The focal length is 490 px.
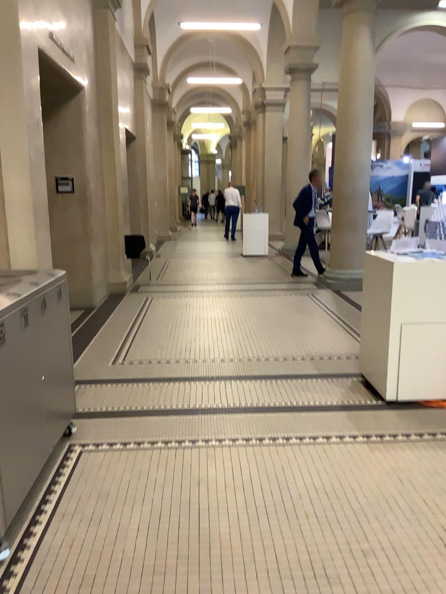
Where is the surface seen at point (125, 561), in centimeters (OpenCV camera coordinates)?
(-39, 110, 200)

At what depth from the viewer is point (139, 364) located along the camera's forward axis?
431 centimetres

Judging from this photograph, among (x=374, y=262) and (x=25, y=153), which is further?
(x=374, y=262)

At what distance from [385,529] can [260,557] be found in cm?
59

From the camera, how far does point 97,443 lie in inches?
116

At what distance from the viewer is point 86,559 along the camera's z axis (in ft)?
6.60

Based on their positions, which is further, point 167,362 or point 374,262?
point 167,362

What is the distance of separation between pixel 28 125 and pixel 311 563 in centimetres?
296

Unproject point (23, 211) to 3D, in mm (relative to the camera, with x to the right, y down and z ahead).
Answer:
(-1290, -515, 3205)

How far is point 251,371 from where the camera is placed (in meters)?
4.14

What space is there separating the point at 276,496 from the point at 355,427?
3.08ft

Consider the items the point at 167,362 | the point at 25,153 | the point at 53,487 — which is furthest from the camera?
the point at 167,362

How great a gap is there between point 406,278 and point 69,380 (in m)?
2.20

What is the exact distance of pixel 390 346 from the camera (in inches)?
131

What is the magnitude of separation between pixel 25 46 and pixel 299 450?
11.9ft

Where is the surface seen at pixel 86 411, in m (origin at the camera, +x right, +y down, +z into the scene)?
(-0.94, 0.83, 3.41)

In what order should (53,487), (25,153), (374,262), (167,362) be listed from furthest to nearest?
(167,362), (374,262), (25,153), (53,487)

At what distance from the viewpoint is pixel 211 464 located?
8.93 feet

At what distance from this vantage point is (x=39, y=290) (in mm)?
2428

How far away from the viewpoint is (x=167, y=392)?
3719 millimetres

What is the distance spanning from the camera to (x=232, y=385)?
3.86 metres

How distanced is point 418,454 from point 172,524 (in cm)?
148
